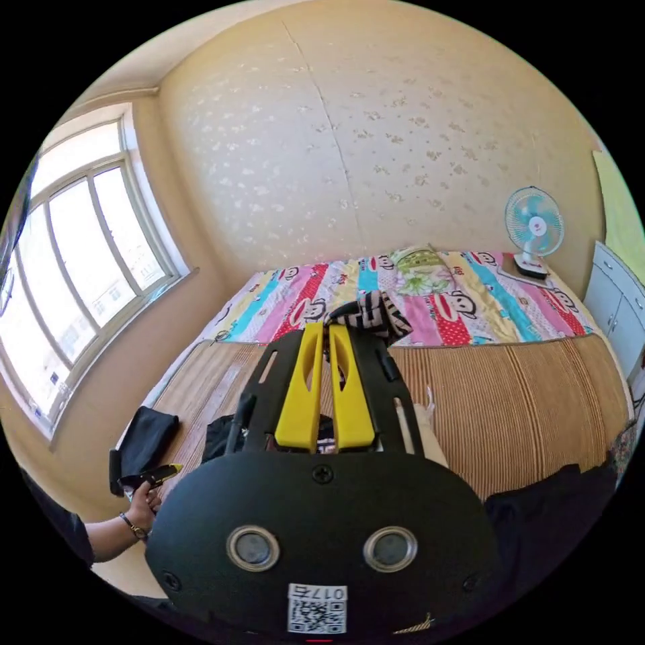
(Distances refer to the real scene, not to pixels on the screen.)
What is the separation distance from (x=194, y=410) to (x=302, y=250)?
1.43 m

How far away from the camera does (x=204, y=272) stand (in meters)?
1.75

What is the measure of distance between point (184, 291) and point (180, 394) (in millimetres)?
1191

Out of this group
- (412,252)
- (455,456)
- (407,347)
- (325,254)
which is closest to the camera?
(455,456)

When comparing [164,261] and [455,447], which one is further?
[164,261]

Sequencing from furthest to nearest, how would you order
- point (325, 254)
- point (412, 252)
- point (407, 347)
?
point (325, 254) > point (412, 252) > point (407, 347)

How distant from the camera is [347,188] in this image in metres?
1.12

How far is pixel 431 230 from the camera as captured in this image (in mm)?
1124

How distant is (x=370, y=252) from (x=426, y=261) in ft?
1.64

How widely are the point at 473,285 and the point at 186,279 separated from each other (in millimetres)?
2321

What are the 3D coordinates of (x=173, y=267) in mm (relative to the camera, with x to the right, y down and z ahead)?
(-1545, -647, 1579)

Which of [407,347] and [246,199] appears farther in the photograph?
[246,199]

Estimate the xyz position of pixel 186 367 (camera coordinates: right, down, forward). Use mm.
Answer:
(-821, 237, 978)

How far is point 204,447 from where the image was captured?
1.861 ft

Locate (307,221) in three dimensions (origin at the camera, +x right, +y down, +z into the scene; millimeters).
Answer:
(-103, -868, 1381)

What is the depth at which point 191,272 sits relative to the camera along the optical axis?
160.0 centimetres

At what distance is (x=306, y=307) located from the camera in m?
1.11

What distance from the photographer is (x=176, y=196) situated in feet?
4.27

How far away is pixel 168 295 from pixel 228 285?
733mm

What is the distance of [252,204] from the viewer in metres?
1.38

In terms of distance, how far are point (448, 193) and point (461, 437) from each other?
4.617ft

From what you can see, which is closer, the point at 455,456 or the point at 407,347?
the point at 455,456

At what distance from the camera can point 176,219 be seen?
1.38 metres
